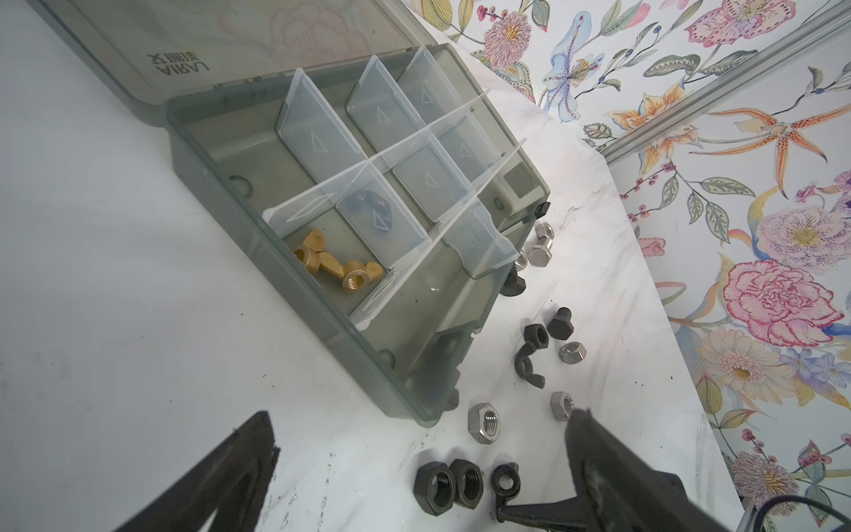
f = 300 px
Horizontally, is the gripper to the left or right of the silver nut seen at 483,416 in the frame? Format: JSON
Answer:
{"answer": "left"}
Toward the silver bolt seen at 539,256, how far does the silver nut seen at 483,416 need to go in each camera direction: left/right, up/down, forward/back? In cm, please. A rough figure will do. Positive means right and up and forward. Format: JSON
Answer:
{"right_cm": 10, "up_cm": 12, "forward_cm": 13}
